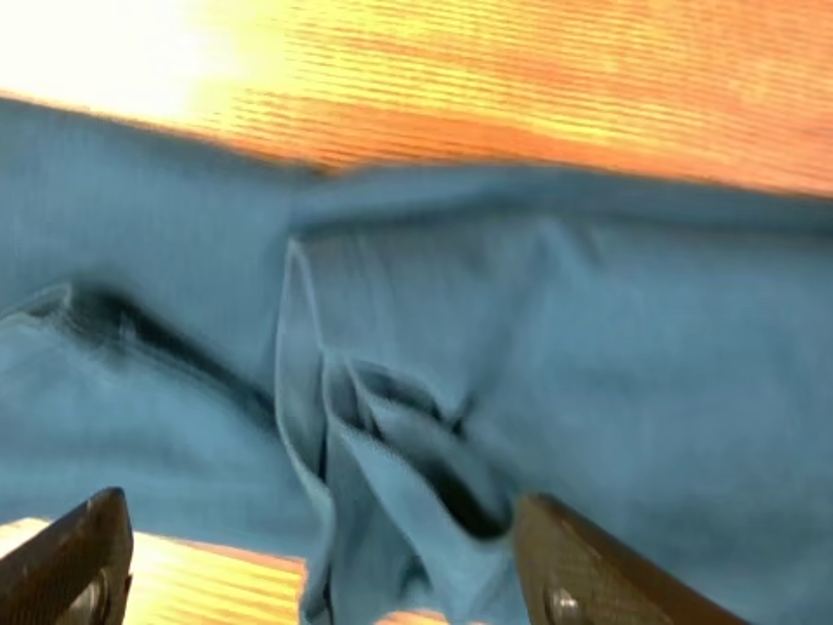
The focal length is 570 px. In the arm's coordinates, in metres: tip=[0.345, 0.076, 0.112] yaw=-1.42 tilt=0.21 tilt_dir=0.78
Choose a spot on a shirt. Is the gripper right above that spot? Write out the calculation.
Shirt: pixel (99, 349)
Spot straight below the gripper: (376, 326)
Error right in the image: about -0.107 m
Error up in the image: about -0.013 m
Image right, in the arm's axes = (cos(yaw), sin(yaw)) = (cos(-1.42), sin(-1.42)) = (0.150, -0.989)
Image up, in the arm's axes = (-sin(yaw), cos(yaw)) = (0.989, 0.150)
Move = error right * image right + error up * image up = -0.107 * (0.150, -0.989) + (-0.013) * (0.989, 0.150) = (-0.029, 0.104) m
Goal = tip + move = (0.345, 0.076) + (-0.029, 0.104) = (0.316, 0.180) m
Length of the move = sqrt((-0.029)^2 + 0.104^2) = 0.108 m
Lined up (within 0.02 m)? 0.108 >= 0.02, so no
